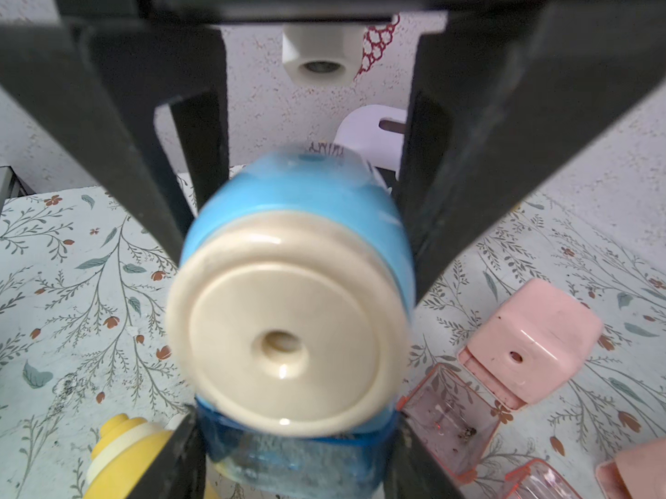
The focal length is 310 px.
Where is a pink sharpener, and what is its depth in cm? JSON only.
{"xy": [528, 349], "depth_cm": 20.1}
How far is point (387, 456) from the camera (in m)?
0.079
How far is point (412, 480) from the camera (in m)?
0.066
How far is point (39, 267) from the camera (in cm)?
29.6
